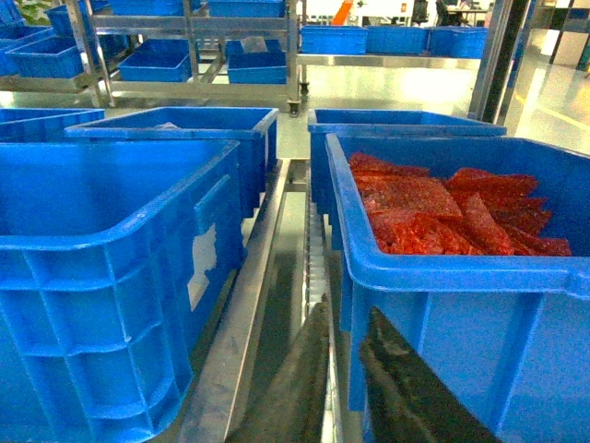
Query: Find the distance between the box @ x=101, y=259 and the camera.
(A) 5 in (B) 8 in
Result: B
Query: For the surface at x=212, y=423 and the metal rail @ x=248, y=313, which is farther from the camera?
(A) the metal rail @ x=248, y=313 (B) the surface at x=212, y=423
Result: A
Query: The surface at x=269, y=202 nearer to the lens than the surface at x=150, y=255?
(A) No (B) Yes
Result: A
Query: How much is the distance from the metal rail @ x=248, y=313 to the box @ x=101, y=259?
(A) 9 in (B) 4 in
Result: A
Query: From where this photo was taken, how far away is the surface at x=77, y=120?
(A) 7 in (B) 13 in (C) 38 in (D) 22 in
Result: C
